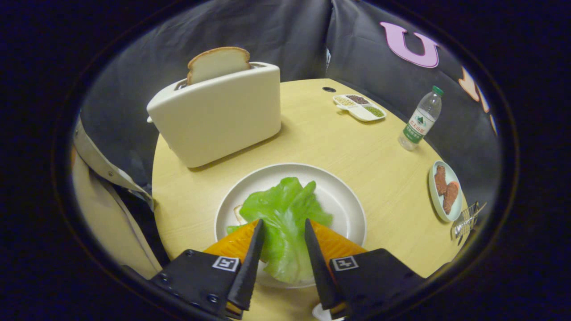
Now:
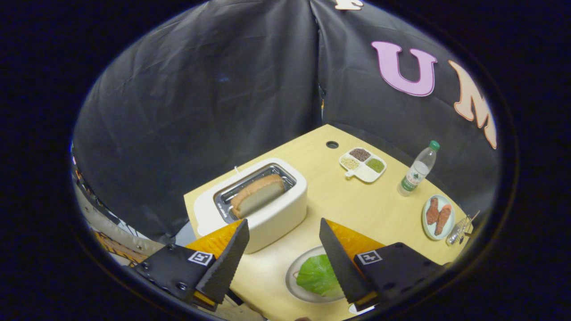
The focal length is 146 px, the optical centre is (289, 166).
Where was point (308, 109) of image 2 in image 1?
[311, 64]
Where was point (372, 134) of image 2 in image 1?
[375, 94]
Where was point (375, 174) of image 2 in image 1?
[372, 116]
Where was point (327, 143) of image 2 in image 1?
[324, 88]
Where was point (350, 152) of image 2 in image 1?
[347, 95]
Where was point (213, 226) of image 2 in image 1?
[161, 99]
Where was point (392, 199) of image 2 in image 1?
[392, 146]
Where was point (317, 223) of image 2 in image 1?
[291, 145]
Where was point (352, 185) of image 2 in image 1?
[344, 119]
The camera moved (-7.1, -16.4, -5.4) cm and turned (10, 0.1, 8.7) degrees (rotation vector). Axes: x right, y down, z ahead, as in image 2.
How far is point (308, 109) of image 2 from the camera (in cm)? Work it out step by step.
In image 1: (311, 64)
Lens distortion: too large to triangulate
Depth by eye ≈ 75.6 cm
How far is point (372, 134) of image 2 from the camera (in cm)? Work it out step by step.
In image 1: (375, 94)
Lens distortion: too large to triangulate
Depth by eye ≈ 62.9 cm
